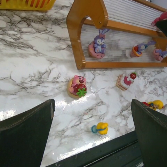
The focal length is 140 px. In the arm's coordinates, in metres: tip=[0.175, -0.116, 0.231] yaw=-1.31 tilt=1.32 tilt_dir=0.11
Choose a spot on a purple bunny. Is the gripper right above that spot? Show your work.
Purple bunny: pixel (98, 45)
Going straight down, the gripper lands at: (48, 124)
Error right in the picture ≈ 0.103 m
Error up in the picture ≈ 0.240 m
Picture right, in the arm's axes = (cos(yaw), sin(yaw)) = (cos(-1.31), sin(-1.31)) = (0.258, -0.966)
Picture up, in the arm's axes = (-sin(yaw), cos(yaw)) = (0.966, 0.258)
Move = error right * picture right + error up * picture up = 0.103 * (0.258, -0.966) + 0.240 * (0.966, 0.258) = (0.258, -0.038) m
New position = tip + move = (0.175, -0.116) + (0.258, -0.038) = (0.433, -0.154) m
Distance to move = sqrt(0.258^2 + (-0.038)^2) = 0.261 m
Lined up (within 0.02 m)? 0.261 >= 0.02, so no
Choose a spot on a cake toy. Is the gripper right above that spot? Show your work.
Cake toy: pixel (126, 80)
Going straight down, the gripper lands at: (48, 124)
Error right in the picture ≈ 0.218 m
Error up in the picture ≈ 0.152 m
Picture right, in the arm's axes = (cos(yaw), sin(yaw)) = (cos(-1.31), sin(-1.31)) = (0.258, -0.966)
Picture up, in the arm's axes = (-sin(yaw), cos(yaw)) = (0.966, 0.258)
Move = error right * picture right + error up * picture up = 0.218 * (0.258, -0.966) + 0.152 * (0.966, 0.258) = (0.203, -0.171) m
New position = tip + move = (0.175, -0.116) + (0.203, -0.171) = (0.378, -0.287) m
Distance to move = sqrt(0.203^2 + (-0.171)^2) = 0.265 m
Lined up (within 0.02 m)? 0.265 >= 0.02, so no
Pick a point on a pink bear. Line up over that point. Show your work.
Pink bear: pixel (77, 86)
Going straight down, the gripper lands at: (48, 124)
Error right in the picture ≈ 0.049 m
Error up in the picture ≈ 0.092 m
Picture right, in the arm's axes = (cos(yaw), sin(yaw)) = (cos(-1.31), sin(-1.31)) = (0.258, -0.966)
Picture up, in the arm's axes = (-sin(yaw), cos(yaw)) = (0.966, 0.258)
Move = error right * picture right + error up * picture up = 0.049 * (0.258, -0.966) + 0.092 * (0.966, 0.258) = (0.102, -0.024) m
New position = tip + move = (0.175, -0.116) + (0.102, -0.024) = (0.277, -0.140) m
Distance to move = sqrt(0.102^2 + (-0.024)^2) = 0.105 m
Lined up already (within 0.02 m)? 0.105 >= 0.02, so no
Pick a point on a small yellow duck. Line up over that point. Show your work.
Small yellow duck: pixel (100, 128)
Going straight down, the gripper lands at: (48, 124)
Error right in the picture ≈ 0.119 m
Error up in the picture ≈ -0.006 m
Picture right, in the arm's axes = (cos(yaw), sin(yaw)) = (cos(-1.31), sin(-1.31)) = (0.258, -0.966)
Picture up, in the arm's axes = (-sin(yaw), cos(yaw)) = (0.966, 0.258)
Move = error right * picture right + error up * picture up = 0.119 * (0.258, -0.966) + (-0.006) * (0.966, 0.258) = (0.025, -0.117) m
New position = tip + move = (0.175, -0.116) + (0.025, -0.117) = (0.200, -0.233) m
Distance to move = sqrt(0.025^2 + (-0.117)^2) = 0.120 m
Lined up already (within 0.02 m)? 0.120 >= 0.02, so no
